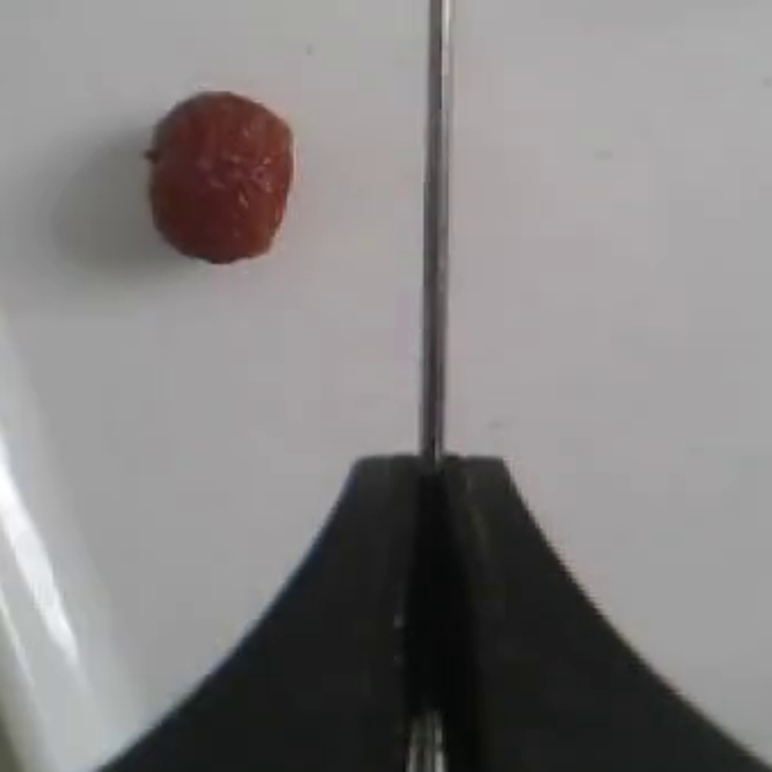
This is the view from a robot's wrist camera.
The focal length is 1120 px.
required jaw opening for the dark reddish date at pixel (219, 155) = 2cm
